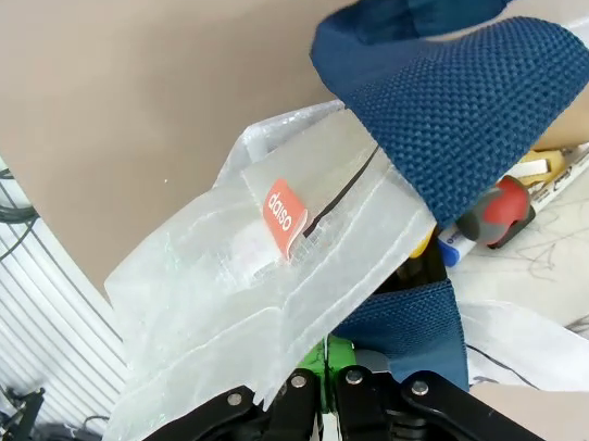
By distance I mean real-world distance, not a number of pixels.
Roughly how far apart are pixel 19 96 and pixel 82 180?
8.8 cm

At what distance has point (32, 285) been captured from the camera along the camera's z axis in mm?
521

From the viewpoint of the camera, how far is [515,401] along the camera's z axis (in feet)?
1.305

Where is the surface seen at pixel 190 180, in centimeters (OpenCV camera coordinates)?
(-7.6, -2.9, 28.1)

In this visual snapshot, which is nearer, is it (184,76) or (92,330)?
(184,76)

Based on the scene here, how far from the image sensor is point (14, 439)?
0.450 metres

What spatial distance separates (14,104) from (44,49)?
0.050 meters

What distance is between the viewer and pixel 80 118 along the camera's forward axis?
0.841 ft

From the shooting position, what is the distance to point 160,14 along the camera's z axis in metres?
0.238

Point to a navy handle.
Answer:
(472,113)

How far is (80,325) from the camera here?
1.814ft

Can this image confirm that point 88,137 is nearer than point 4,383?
Yes

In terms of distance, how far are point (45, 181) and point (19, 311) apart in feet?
1.365

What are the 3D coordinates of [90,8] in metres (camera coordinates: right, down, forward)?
(-0.145, -0.154, 0.229)

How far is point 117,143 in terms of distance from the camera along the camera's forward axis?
0.873 feet

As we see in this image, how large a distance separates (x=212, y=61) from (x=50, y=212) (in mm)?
177

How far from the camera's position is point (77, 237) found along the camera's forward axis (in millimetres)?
290

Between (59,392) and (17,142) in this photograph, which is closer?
(17,142)
